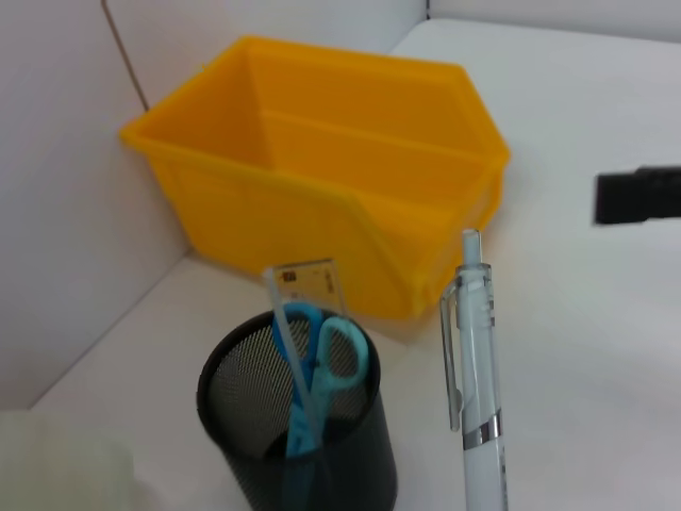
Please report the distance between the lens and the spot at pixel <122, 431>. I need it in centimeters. 40.9 centimeters.
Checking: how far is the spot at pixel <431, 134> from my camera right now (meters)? Somewhere near 0.453 meters.
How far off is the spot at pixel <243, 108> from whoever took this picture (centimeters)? About 50.6 centimeters from the camera.
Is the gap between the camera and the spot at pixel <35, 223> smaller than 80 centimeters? Yes.
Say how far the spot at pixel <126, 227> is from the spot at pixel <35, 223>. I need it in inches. Roughly 2.8 inches in a straight line.
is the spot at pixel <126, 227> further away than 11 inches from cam Yes.
